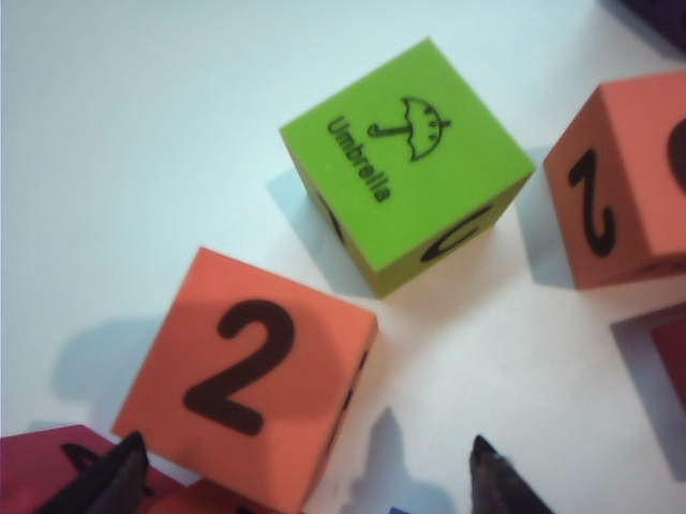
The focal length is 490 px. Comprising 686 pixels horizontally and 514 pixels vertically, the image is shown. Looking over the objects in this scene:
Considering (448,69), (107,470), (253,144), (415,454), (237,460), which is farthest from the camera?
(253,144)

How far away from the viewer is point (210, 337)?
0.121m

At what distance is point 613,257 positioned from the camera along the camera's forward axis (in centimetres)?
13.9

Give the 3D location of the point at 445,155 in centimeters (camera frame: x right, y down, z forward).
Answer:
(2.5, -2.8, 13.1)

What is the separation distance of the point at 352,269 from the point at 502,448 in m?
0.077

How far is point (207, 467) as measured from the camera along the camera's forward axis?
11.3 cm

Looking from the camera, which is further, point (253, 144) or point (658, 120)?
point (253, 144)

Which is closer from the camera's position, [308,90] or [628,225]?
[628,225]

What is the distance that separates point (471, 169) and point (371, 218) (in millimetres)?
30

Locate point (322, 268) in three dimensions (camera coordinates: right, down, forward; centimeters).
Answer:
(-1.1, 0.4, 17.5)

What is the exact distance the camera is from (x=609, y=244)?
0.459 ft

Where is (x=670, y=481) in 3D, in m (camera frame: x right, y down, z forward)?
(0.099, 0.069, 0.151)

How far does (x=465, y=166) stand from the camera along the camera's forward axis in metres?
0.129

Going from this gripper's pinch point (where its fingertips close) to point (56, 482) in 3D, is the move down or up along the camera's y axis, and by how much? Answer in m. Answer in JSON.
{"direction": "down", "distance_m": 0.019}

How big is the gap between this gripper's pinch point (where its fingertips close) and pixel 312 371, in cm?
2.5

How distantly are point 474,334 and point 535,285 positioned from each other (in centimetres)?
2.8

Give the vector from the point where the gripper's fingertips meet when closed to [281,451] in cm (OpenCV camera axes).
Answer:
(-0.7, 0.7, 1.8)

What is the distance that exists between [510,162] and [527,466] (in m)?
0.096

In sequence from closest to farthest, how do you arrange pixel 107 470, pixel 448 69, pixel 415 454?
1. pixel 107 470
2. pixel 448 69
3. pixel 415 454

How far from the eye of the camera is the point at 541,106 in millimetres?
186

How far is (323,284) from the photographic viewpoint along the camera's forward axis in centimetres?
17.4

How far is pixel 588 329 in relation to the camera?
0.538 feet

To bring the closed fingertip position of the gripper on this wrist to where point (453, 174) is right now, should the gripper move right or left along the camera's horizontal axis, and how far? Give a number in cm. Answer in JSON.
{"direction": "right", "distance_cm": 3.6}

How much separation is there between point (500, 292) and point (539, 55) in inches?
3.79

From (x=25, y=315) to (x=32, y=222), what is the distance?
36 mm

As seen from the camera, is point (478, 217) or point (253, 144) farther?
point (253, 144)

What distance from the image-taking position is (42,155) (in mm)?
193
